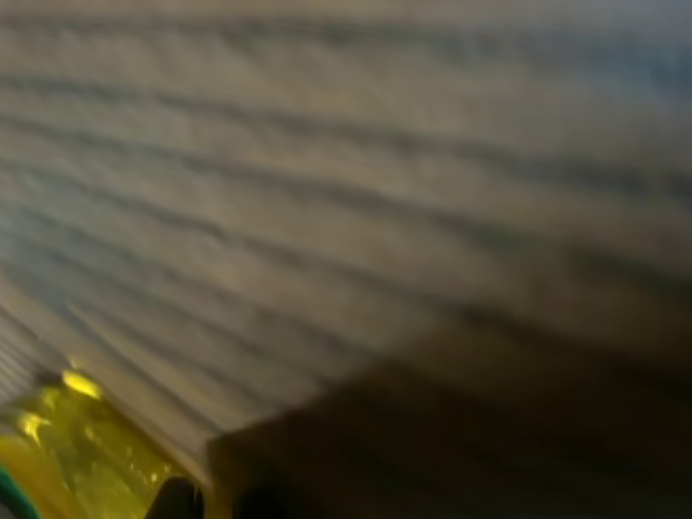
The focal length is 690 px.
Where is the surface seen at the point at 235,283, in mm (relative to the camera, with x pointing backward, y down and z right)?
(-74, 3, -12)

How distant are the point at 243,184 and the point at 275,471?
0.041 meters

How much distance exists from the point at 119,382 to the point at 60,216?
29 millimetres

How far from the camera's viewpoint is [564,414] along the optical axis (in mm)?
57

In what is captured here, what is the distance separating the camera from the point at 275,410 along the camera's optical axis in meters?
0.081

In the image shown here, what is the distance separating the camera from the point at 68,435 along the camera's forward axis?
0.340 ft

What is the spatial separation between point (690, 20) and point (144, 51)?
0.046 metres

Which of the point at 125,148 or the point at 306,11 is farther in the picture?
the point at 125,148

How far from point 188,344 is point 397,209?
0.041 meters

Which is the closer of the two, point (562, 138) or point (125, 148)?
point (562, 138)

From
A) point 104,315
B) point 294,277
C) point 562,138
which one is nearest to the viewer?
point 562,138

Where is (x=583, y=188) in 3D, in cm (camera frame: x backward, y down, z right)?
(-4.7, -0.5, 1.5)

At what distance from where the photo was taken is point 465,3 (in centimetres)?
4.6

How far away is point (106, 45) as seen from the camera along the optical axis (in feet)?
0.220

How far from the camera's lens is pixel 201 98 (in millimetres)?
63

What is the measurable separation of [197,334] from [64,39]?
0.123 feet

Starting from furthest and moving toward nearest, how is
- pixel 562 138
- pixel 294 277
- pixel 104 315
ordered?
pixel 104 315 > pixel 294 277 > pixel 562 138

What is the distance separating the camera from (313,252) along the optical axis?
0.064 m

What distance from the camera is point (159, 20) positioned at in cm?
6.1

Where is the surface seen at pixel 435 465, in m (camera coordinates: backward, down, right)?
(-0.069, 0.020, 0.008)

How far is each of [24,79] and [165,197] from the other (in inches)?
0.99

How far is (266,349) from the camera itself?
0.250ft
